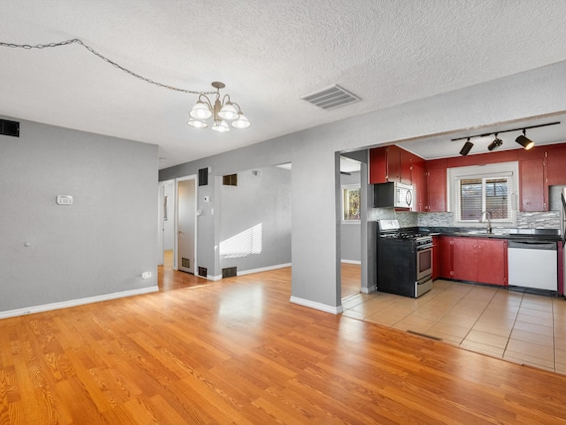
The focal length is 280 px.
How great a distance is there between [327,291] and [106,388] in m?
2.63

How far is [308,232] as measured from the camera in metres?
4.12

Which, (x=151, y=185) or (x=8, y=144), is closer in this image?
(x=8, y=144)

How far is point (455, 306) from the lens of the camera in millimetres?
3999

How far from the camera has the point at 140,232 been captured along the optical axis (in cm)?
498

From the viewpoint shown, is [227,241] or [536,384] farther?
[227,241]

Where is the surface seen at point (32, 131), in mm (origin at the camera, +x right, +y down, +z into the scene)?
(-3519, -1133, 4008)

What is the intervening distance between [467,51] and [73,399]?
13.0 ft

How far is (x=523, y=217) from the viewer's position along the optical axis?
526 cm

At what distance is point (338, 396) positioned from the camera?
2026mm

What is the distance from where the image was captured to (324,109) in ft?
11.2

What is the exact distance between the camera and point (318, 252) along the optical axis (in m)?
4.00

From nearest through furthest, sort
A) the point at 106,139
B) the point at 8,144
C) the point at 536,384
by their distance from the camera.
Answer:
the point at 536,384
the point at 8,144
the point at 106,139

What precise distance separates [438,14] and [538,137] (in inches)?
161

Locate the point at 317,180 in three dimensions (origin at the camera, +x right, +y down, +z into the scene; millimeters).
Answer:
(507, -461, 4024)

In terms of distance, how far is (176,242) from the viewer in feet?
23.2

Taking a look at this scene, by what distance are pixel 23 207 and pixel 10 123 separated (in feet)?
3.71

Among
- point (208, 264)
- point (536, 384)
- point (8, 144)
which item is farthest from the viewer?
point (208, 264)

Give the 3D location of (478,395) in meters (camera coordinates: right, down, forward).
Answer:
(1.43, 1.34, 2.00)

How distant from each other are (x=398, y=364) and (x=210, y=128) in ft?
12.5

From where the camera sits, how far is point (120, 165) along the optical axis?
15.8 feet

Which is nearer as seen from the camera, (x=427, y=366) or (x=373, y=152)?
(x=427, y=366)

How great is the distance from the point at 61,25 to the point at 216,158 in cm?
386
